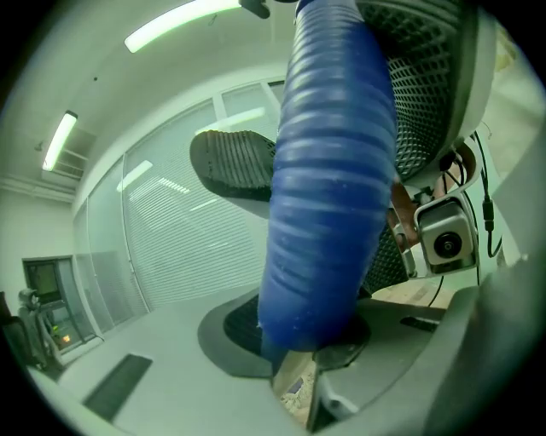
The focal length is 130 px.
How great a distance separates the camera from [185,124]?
87.5cm

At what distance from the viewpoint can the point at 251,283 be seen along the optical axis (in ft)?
2.56

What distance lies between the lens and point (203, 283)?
30.97 inches

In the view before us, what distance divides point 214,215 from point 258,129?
28.45 inches

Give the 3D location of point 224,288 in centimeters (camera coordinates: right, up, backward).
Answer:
(-35.0, -48.0, -78.1)

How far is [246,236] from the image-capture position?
803 millimetres

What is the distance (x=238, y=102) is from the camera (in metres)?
0.88

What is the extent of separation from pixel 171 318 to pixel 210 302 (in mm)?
507

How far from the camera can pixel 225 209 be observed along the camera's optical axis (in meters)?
0.82

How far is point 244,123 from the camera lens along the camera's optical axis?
86.3 centimetres

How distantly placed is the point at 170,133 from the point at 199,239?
1.06 meters

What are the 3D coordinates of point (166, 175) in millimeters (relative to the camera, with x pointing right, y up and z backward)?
(-901, 351, -846)

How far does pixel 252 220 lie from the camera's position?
80.7 centimetres

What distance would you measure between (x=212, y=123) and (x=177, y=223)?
0.85m

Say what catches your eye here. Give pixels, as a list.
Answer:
- handle grip [329,170]
